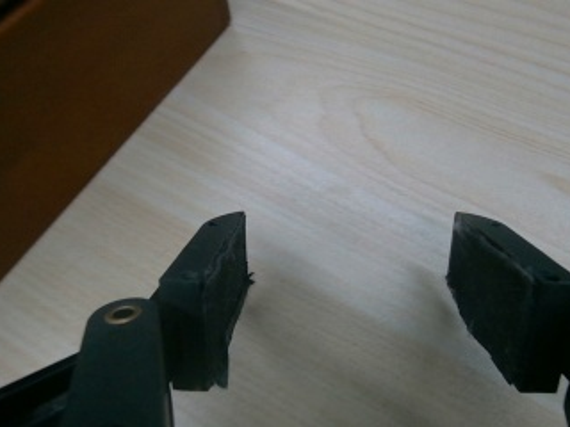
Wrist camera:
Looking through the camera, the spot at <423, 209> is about twelve centimetres away.
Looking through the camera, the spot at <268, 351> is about eleven centimetres away.
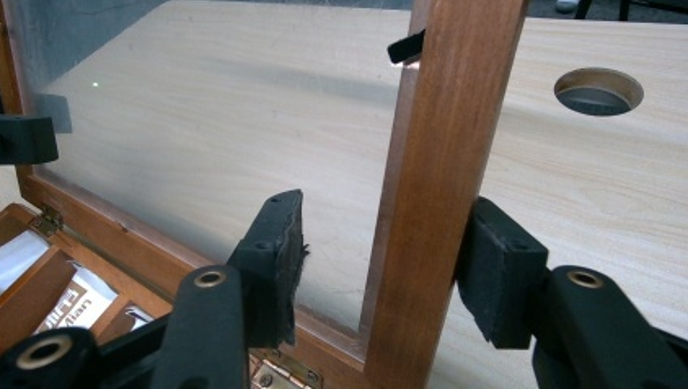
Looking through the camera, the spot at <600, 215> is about eighteen centimetres away.
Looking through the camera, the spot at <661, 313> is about fifteen centimetres away.
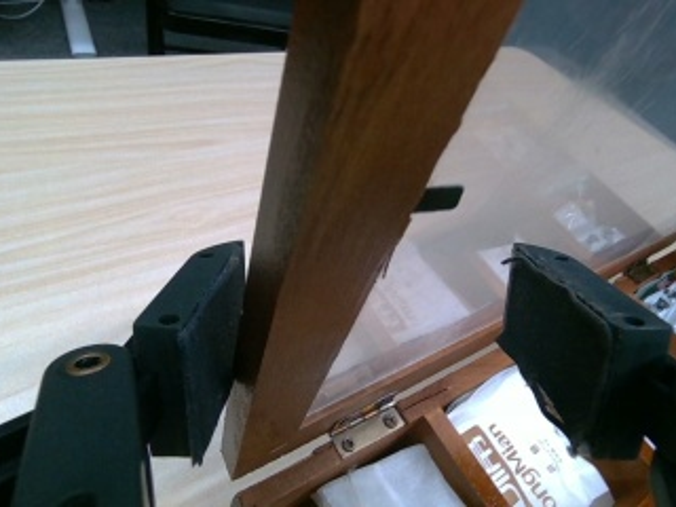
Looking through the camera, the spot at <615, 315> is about seven centimetres away.
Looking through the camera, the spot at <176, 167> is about twenty-seven centimetres away.
